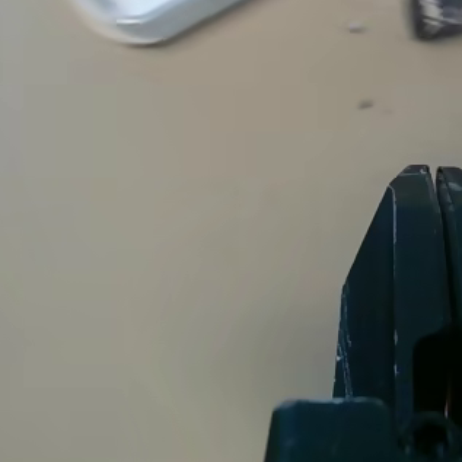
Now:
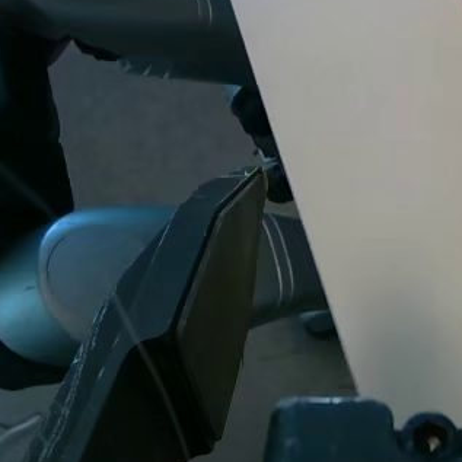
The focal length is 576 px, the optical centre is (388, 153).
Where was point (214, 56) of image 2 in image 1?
out of view
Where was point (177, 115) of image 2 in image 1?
out of view
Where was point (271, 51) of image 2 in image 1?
out of view
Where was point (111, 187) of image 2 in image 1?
out of view
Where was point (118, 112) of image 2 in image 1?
out of view
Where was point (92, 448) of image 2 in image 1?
on the gripper
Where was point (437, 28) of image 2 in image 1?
[30, 22]
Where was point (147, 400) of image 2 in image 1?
on the gripper
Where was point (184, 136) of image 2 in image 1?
out of view
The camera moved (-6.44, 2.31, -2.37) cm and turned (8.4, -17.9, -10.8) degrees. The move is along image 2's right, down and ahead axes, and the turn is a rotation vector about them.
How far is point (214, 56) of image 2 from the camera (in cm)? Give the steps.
Same point in image 1: out of view, so can't triangulate
Depth by eye ≈ 52.0 cm
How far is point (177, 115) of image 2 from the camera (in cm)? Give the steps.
Same point in image 1: out of view, so can't triangulate
Depth by eye ≈ 106.1 cm
